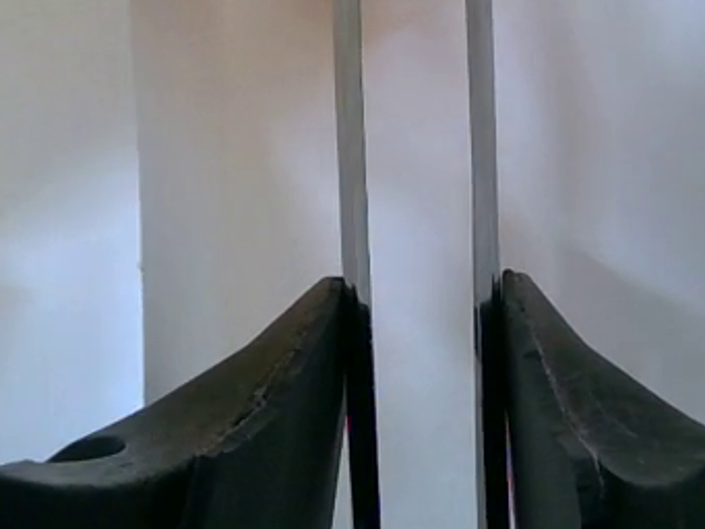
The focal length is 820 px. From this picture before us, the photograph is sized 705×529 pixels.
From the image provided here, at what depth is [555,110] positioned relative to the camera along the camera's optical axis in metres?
0.224

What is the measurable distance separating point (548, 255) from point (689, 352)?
4.8cm

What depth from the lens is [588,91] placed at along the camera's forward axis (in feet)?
0.708

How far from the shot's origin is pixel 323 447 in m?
0.110

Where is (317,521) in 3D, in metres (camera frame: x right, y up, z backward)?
(-0.004, -0.030, -0.101)

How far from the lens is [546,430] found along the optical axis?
8.2cm

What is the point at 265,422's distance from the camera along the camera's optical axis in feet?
0.281

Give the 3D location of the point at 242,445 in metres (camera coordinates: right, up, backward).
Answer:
(-0.010, -0.016, -0.078)

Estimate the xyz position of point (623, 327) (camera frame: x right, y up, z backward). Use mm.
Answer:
(70, -17, -208)

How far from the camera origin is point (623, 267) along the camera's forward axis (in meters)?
0.208

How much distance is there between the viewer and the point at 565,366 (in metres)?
0.097

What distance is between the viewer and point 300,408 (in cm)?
9.6

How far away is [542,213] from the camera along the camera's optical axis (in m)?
0.227

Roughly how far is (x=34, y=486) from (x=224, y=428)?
0.135 feet
